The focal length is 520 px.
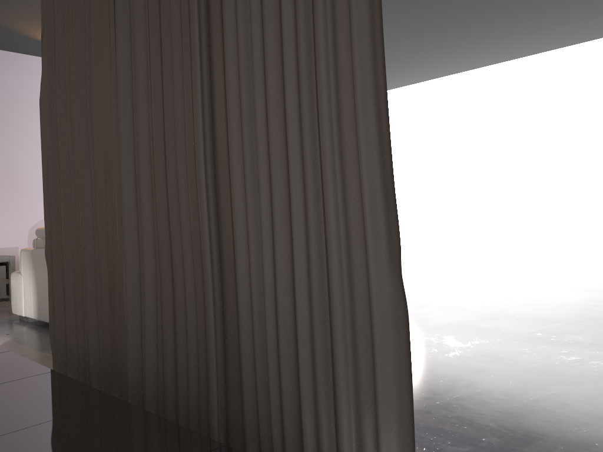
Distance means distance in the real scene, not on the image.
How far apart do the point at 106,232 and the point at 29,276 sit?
121 inches

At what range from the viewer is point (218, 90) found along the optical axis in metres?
1.50

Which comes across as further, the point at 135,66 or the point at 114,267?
the point at 114,267

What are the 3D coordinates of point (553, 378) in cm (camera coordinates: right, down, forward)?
(120, 85, 249)

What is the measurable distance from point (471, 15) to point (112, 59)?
16.3 ft

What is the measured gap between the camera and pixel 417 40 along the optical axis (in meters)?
6.64

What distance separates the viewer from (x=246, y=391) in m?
1.42

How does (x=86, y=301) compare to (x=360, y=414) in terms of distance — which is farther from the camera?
(x=86, y=301)

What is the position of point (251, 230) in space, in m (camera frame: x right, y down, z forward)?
(-0.13, 0.08, 1.39)

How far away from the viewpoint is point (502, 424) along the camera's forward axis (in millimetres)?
2000

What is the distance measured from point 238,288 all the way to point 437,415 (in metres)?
1.18

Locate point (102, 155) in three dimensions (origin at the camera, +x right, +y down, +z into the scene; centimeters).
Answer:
(-77, -17, 201)

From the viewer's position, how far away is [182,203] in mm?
1632

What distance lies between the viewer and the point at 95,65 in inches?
79.8

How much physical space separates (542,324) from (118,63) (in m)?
3.23

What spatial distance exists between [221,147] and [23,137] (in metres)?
5.83

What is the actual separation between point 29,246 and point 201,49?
18.8 ft

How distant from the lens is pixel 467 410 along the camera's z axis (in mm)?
2151

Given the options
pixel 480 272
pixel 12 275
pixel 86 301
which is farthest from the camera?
pixel 480 272

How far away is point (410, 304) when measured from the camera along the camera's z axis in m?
4.68

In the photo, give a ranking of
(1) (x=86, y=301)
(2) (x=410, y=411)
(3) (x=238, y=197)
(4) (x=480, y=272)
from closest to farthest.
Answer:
(2) (x=410, y=411)
(3) (x=238, y=197)
(1) (x=86, y=301)
(4) (x=480, y=272)

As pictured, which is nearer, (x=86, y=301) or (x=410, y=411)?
(x=410, y=411)

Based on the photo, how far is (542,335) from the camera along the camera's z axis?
3342 mm
